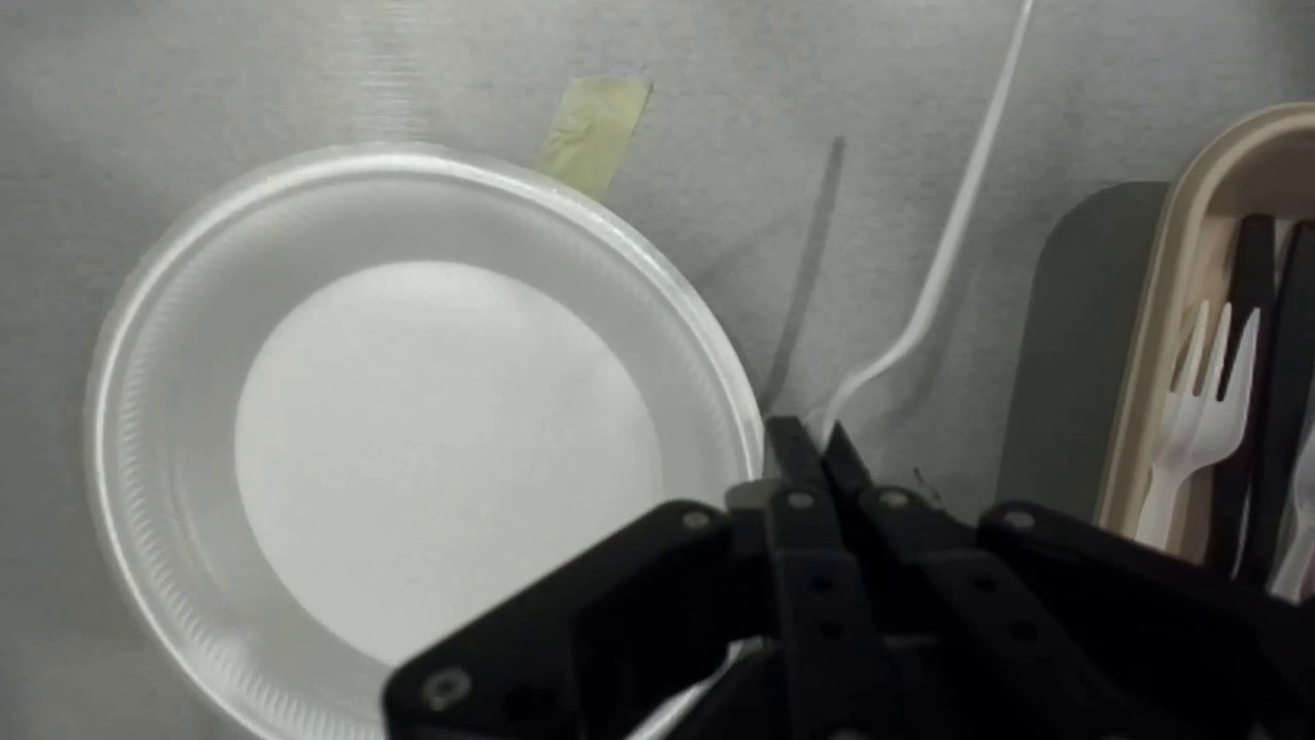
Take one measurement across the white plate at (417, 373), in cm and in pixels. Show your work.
Real size ≈ 20.5 cm
Edge pixels: (124, 585), (636, 233)
Size in pixels = sqrt((636 - 124)^2 + (585 - 233)^2) = 621 px
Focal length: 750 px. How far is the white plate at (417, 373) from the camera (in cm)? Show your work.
Distance = focal length * real size / size in pixels = 750 * 20.5 / 621 = 24.8 cm
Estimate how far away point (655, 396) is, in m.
0.242
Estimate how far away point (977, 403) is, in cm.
24.2
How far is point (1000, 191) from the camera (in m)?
0.227
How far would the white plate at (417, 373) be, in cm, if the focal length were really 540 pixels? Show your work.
Distance = focal length * real size / size in pixels = 540 * 20.5 / 621 = 17.8 cm
